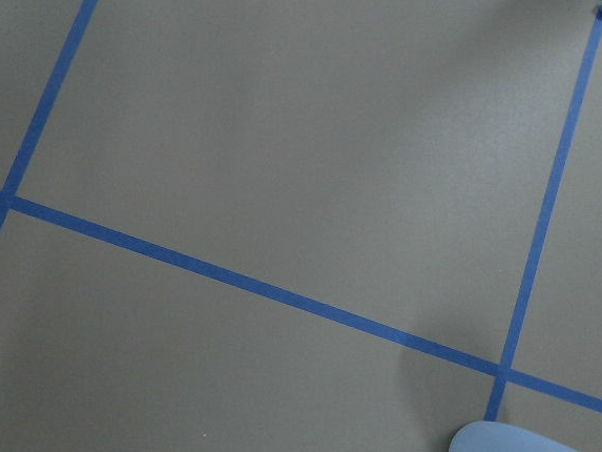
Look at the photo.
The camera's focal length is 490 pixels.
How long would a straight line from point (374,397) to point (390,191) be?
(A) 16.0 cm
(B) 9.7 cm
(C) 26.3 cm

A

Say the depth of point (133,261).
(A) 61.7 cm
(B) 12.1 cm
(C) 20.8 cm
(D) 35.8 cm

D

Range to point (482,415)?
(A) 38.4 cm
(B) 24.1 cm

A

